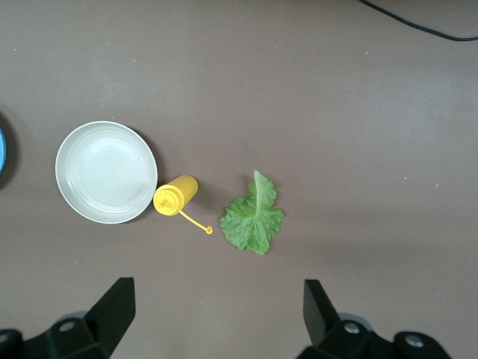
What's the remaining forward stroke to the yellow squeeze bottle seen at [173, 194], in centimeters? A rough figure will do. About 27 cm.
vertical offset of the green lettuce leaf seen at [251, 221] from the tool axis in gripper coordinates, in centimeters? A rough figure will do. Down 6 cm.
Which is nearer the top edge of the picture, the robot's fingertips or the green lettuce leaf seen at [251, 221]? The green lettuce leaf seen at [251, 221].
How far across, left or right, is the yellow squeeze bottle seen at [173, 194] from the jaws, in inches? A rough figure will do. Left 3 in.
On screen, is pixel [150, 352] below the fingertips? Yes.
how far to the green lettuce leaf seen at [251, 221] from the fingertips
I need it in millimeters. About 400 mm.
